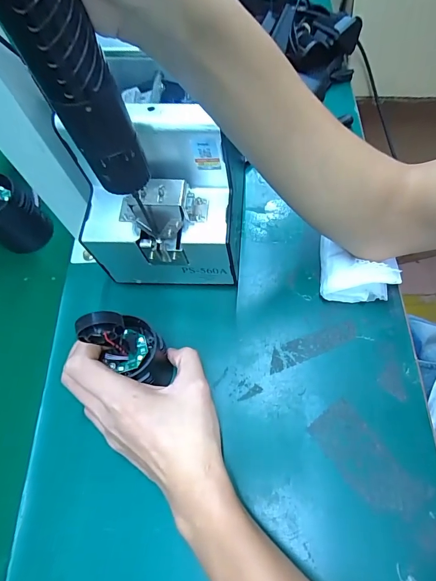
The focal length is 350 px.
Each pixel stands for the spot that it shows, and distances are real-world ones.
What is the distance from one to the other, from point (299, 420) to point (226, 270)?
155 mm

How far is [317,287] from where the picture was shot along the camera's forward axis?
356 mm

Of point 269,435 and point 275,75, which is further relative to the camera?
point 269,435

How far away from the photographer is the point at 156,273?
14.08 inches

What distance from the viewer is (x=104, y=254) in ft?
1.095

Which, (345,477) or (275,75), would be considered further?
(345,477)

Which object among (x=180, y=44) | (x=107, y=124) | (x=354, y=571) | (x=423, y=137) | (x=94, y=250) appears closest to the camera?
(x=180, y=44)

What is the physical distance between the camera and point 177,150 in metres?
0.292

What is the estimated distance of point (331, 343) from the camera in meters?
0.326

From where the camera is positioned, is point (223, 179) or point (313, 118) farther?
point (223, 179)

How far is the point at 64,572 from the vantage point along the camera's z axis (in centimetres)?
27.9

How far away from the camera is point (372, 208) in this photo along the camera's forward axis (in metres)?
0.275

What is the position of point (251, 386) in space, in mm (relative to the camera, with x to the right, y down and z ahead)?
(34, 91, 319)

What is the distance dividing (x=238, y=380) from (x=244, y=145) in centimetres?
19.9

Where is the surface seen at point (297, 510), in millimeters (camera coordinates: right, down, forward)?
(66, 181, 266)

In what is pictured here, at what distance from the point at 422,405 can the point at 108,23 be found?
342 mm

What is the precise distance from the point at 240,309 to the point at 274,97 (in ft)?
0.677

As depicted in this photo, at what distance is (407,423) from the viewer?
0.282 m

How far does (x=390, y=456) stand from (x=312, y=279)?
0.185 metres

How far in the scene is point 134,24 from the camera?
0.176 m

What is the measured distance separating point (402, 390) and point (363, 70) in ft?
1.704

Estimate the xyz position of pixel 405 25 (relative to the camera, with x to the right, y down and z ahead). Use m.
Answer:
(0.314, -0.432, 0.568)

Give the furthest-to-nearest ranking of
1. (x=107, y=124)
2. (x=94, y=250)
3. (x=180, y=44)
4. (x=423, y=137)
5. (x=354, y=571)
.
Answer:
(x=423, y=137) > (x=94, y=250) > (x=354, y=571) > (x=107, y=124) > (x=180, y=44)
